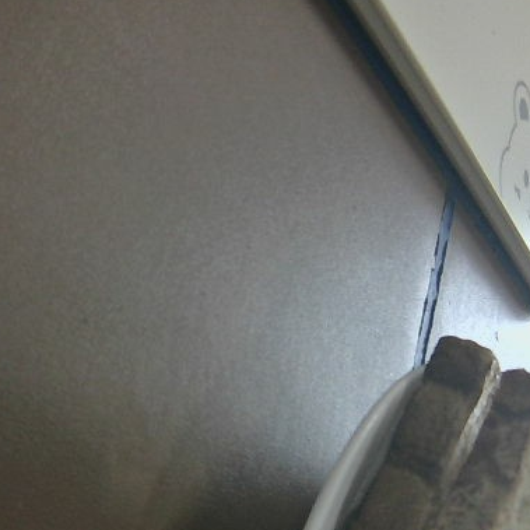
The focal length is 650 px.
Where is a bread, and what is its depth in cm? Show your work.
Location: (437, 431)
Edge pixels: (374, 481), (434, 511)
Size in pixels = √((434 − 374)² + (511 − 481)²) = 67 px
True size ≈ 1.7 cm
Depth = focal length × true size ÷ size in pixels = 650 × 1.7 ÷ 67 = 16.5 cm
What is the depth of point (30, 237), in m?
0.128
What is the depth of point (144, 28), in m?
0.151
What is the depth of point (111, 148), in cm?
14.3
